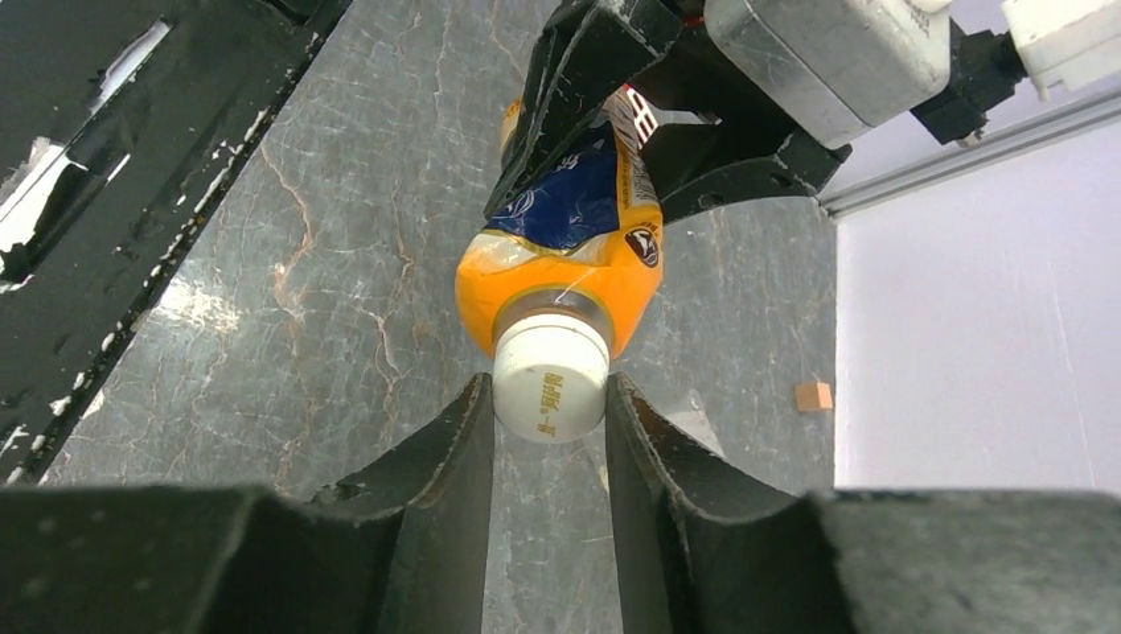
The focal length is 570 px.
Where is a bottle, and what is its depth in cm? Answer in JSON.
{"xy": [558, 276], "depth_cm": 15.9}
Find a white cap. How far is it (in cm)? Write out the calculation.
Location: (550, 355)
Edge pixels: (551, 315), (551, 443)
Apparent size = 443 - 315 = 128 px
True size ~ 3.3 cm
Depth = focal length * true size / apparent size = 570 * 3.3 / 128 = 14.7 cm
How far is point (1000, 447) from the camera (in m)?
0.614
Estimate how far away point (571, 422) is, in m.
0.145
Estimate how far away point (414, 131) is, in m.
0.409
